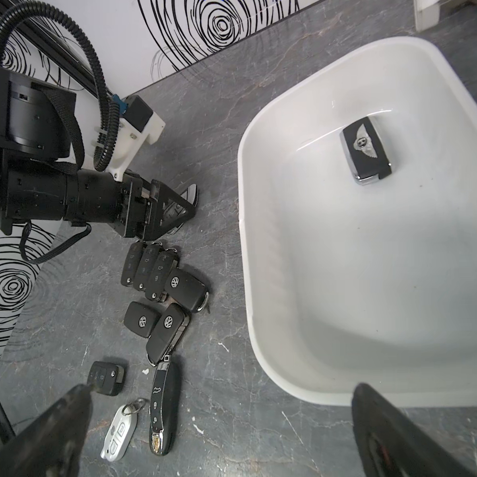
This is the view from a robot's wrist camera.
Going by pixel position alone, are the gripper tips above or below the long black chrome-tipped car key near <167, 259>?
below

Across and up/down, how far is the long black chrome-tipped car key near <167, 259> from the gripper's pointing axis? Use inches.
2.9 inches left and 3.7 inches down

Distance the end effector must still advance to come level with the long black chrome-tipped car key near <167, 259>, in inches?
9.5 inches

